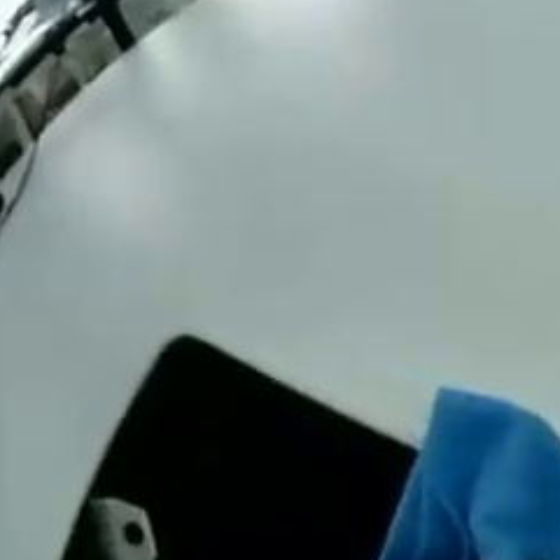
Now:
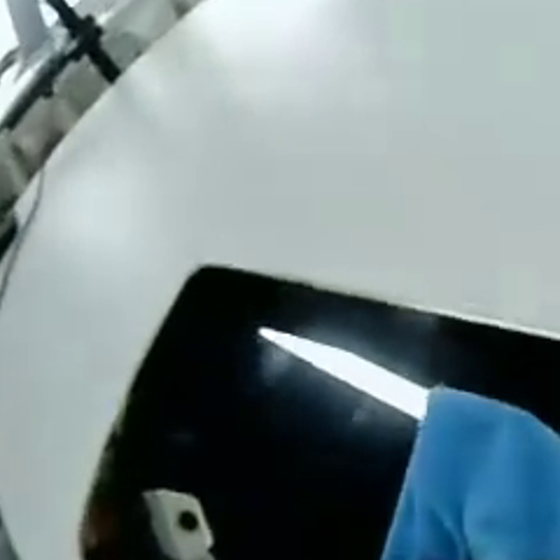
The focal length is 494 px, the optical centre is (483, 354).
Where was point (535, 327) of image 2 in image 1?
out of view
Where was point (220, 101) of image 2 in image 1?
[231, 98]
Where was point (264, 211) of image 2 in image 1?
[267, 251]
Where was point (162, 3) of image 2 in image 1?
out of view
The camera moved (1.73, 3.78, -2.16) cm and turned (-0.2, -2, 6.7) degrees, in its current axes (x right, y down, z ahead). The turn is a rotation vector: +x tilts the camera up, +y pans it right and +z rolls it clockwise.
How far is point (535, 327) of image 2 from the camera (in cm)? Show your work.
Match in image 1: out of view, so can't triangulate
Estimated depth ≈ 16.4 cm
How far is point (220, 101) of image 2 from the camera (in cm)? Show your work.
Match in image 1: (231, 98)
Lens distortion: too large to triangulate
Estimated depth ≈ 30.9 cm
